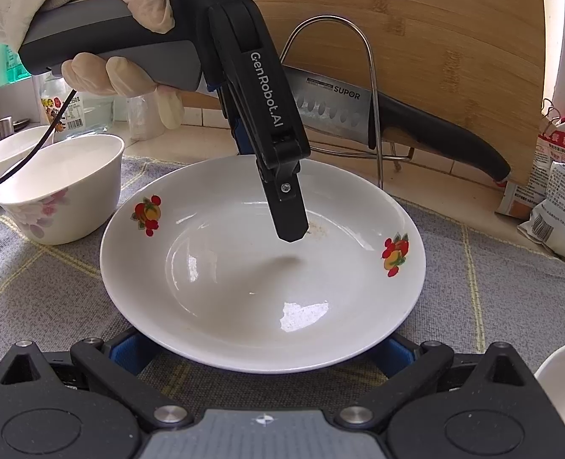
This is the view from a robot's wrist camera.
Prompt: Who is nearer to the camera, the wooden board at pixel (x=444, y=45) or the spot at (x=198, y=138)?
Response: Looking at the wooden board at pixel (x=444, y=45) and the spot at (x=198, y=138), what sits nearer the lens is the wooden board at pixel (x=444, y=45).

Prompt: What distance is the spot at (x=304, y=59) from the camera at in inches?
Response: The spot at (x=304, y=59) appears at a camera distance of 9.7 inches.

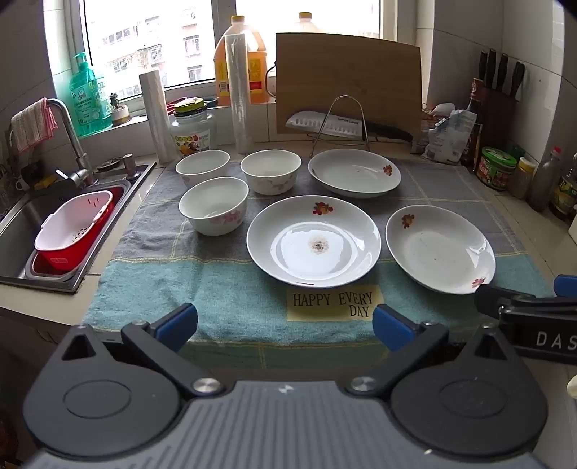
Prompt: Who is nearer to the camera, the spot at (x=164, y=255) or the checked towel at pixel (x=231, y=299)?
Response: Looking at the spot at (x=164, y=255) and the checked towel at pixel (x=231, y=299), what sits nearer the lens is the checked towel at pixel (x=231, y=299).

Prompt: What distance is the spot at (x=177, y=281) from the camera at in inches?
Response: The spot at (x=177, y=281) appears at a camera distance of 13.3 inches.

